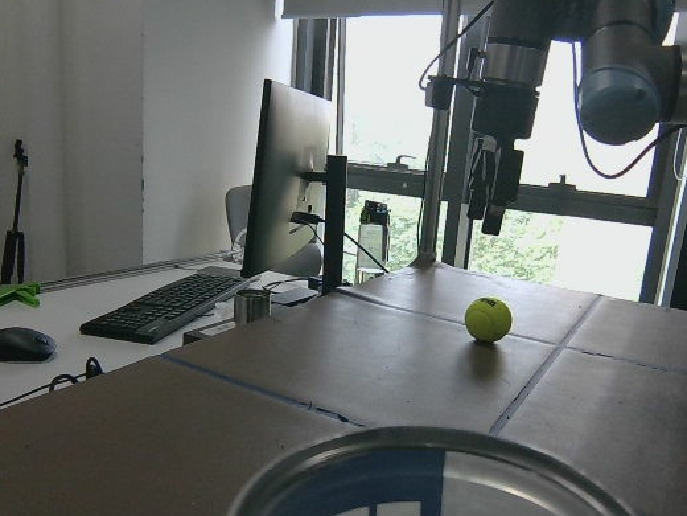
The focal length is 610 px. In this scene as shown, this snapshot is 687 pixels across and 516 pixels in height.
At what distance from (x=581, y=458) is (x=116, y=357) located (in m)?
0.72

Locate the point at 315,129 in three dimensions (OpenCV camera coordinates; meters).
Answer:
(-0.057, -0.261, 1.265)

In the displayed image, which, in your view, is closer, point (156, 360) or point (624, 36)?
point (624, 36)

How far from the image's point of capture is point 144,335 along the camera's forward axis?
106.1cm

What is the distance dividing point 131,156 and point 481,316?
1.79 meters

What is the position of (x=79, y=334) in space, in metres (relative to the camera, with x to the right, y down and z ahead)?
(-0.458, 0.133, 1.087)

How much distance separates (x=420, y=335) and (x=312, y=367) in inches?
8.43

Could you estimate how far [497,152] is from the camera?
746 mm

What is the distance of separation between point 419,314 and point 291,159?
0.37 m

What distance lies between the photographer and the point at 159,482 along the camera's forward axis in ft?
1.60

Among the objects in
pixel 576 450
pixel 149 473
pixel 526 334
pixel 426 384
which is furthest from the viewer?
pixel 526 334

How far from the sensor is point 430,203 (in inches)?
53.15

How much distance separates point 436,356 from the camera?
0.81 metres

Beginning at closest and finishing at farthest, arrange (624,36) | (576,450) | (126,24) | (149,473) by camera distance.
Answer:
(149,473) < (576,450) < (624,36) < (126,24)

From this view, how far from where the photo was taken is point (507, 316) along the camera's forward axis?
0.86 metres

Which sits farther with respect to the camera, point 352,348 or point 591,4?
point 352,348

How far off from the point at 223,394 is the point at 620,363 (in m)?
0.55

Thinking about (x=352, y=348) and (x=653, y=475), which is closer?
(x=653, y=475)

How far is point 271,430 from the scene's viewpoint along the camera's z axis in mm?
582

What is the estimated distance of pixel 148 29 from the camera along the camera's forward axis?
2.23m

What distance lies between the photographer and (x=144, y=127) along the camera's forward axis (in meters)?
2.27

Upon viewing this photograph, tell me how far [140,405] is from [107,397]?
0.128ft

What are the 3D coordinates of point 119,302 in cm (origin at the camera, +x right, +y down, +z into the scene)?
(-46.1, 9.2, 128.8)
